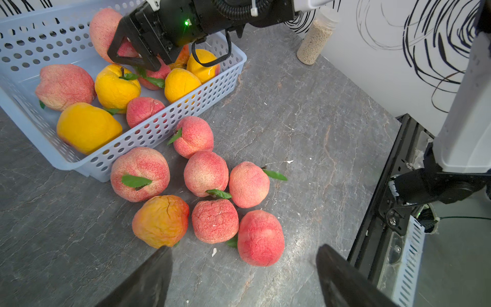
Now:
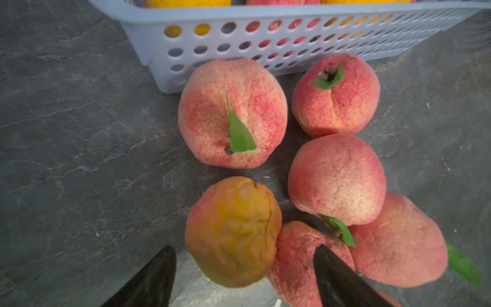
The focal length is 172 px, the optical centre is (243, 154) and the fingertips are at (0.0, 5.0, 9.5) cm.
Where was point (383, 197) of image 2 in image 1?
[218, 169]
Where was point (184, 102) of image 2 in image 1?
[112, 181]
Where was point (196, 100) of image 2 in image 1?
[115, 177]
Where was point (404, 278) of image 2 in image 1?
[251, 196]
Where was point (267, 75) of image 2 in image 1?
[143, 151]
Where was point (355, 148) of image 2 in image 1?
[197, 157]
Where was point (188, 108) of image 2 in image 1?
[113, 182]
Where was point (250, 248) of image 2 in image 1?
[162, 220]
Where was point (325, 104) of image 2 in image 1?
[183, 144]
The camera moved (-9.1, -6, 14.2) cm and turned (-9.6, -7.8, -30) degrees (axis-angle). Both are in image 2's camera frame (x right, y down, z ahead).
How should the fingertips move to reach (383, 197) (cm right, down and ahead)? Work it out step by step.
Match in image 1: (218, 169)
Lens distortion: small
Without the rotation = (218, 169) rotated by (9.6, 7.8, 30) degrees = (244, 133)
Shift in x = 244 − 383 = -139 px
Pixels from centre = 244 − 243 = 1 px
Depth = (focal length × move right − pixels from centre × move ahead) ÷ shift = (172 × (-9.1) − 1 × 14.2) ÷ (-139) = (-1565.2 − 14.2) ÷ (-139) = -1579.4 ÷ (-139) = 11.4 cm
Right of the camera ≈ 9.3 cm
Down from the camera ≈ 2.7 cm
Offset = (right, down, depth) − fingertips = (9.3, 2.7, 11.4) − (0.0, 5.0, 9.5) = (9.3, -2.3, 1.9) cm
Between the fingers? no
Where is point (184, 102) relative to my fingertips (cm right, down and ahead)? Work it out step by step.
Match in image 1: (112, 181)
Lens distortion: small
Without the rotation = (112, 181) rotated by (9.6, 7.8, 30) degrees = (154, 94)
Shift in x = 154 − 184 = -30 px
Pixels from centre = 154 − 243 = -89 px
Depth = (focal length × move right − pixels from centre × move ahead) ÷ shift = (172 × (-9.1) − (-89) × 14.2) ÷ (-30) = (-1565.2 − (-1263.8)) ÷ (-30) = -301.4 ÷ (-30) = 10.0 cm
Right of the camera ≈ -3.5 cm
Down from the camera ≈ -2.8 cm
Offset = (right, down, depth) − fingertips = (-3.5, -2.8, 10.0) − (0.0, 5.0, 9.5) = (-3.5, -7.8, 0.5) cm
Between the fingers? no
